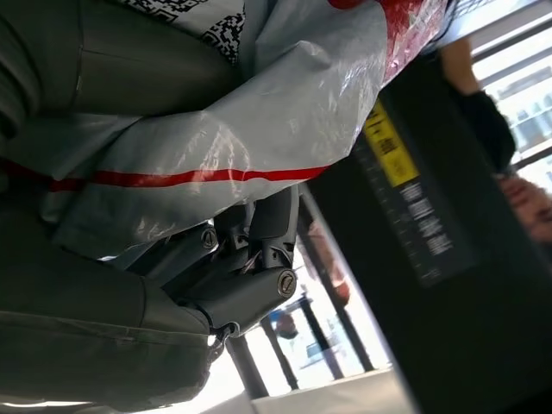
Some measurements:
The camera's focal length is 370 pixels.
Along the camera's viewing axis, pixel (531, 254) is 300 mm out.
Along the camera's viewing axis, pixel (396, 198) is 313 mm out.
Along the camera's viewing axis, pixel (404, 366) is 289 mm out.
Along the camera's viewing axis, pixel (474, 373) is 286 mm out.
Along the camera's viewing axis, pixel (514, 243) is 301 mm out.
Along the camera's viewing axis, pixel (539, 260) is 298 mm out.
